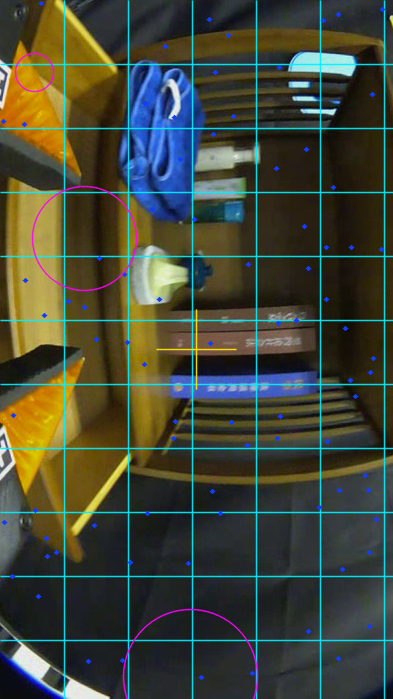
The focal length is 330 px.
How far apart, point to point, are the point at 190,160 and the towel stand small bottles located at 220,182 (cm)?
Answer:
14.9
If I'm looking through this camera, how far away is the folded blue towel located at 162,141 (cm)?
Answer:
32.2
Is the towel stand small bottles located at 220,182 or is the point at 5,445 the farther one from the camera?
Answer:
towel stand small bottles located at 220,182
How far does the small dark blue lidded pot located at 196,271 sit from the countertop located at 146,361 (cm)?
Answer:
20.9
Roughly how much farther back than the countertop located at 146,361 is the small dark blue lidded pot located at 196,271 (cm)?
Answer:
12.4
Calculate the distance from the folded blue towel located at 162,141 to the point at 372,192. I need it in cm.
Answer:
34.7
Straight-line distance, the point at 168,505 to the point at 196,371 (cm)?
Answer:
58.3
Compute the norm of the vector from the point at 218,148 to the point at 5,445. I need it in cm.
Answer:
57.9
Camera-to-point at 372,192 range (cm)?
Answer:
36.4
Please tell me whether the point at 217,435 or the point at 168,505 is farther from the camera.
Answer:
point at 168,505
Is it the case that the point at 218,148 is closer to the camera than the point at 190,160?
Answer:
no
